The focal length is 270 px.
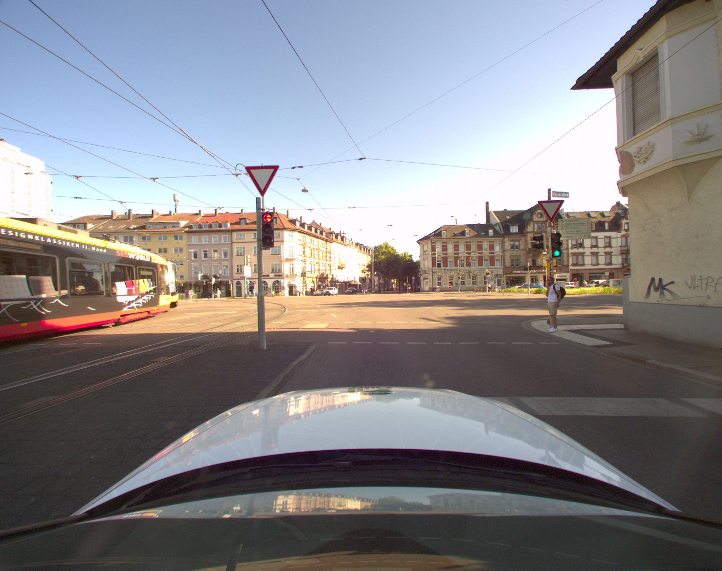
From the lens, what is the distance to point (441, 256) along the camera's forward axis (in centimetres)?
5750

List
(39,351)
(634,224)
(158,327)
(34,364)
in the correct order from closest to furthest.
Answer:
(34,364), (39,351), (634,224), (158,327)

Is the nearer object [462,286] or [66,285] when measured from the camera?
[66,285]

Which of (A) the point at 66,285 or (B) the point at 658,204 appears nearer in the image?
(B) the point at 658,204

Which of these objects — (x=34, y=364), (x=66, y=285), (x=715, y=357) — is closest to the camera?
(x=715, y=357)

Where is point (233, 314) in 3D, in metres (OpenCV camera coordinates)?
(-7.22, 1.65, 14.71)

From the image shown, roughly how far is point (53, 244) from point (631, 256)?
1642 cm

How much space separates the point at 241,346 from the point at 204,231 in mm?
61855

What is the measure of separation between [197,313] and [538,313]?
18368 millimetres

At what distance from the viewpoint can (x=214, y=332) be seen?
888cm

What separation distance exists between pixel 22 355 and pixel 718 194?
15320 mm

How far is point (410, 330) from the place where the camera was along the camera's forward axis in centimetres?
881

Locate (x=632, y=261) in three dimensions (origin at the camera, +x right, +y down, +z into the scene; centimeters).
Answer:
(738, -61, 749)

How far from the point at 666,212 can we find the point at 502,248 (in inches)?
2184

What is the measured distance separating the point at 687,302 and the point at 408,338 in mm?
6435

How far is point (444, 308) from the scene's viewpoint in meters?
16.4

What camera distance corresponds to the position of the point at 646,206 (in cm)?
704

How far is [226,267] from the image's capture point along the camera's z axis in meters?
58.8

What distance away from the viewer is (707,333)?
5803 mm

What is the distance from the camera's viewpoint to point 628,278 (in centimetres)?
760

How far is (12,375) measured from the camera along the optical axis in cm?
460

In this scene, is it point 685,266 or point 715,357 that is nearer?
point 715,357

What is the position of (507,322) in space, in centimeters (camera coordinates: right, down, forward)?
(543, 148, 1036)
